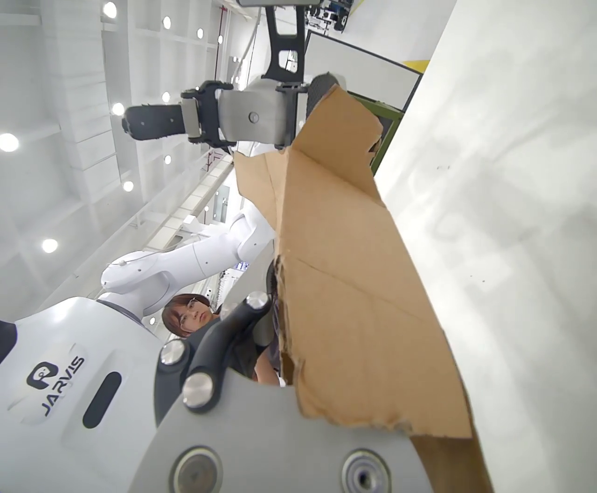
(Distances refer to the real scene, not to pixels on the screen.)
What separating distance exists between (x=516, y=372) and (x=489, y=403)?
0.141 ft

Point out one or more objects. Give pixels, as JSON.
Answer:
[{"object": "carton wall", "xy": [344, 290]}]

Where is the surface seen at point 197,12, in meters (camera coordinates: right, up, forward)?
(-2.185, 5.055, 4.756)

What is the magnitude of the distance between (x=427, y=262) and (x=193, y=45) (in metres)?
6.972

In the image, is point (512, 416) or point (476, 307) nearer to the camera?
point (512, 416)

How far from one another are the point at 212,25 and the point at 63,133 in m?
4.471

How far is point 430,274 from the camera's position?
30.3 centimetres

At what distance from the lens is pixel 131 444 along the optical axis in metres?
0.256

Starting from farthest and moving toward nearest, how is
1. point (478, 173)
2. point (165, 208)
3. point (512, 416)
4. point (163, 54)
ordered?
point (165, 208)
point (163, 54)
point (478, 173)
point (512, 416)

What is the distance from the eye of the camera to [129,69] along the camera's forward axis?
12.321 ft

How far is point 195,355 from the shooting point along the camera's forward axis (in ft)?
0.213

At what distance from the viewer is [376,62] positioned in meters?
1.237

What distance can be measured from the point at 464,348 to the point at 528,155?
212 millimetres

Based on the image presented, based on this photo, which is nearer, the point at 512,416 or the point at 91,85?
the point at 512,416

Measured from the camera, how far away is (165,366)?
0.065 meters

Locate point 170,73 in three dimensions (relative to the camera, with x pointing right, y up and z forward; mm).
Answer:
(-2683, 3471, 4680)

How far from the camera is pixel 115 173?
428.2 cm

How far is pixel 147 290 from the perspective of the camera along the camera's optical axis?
1.507 feet
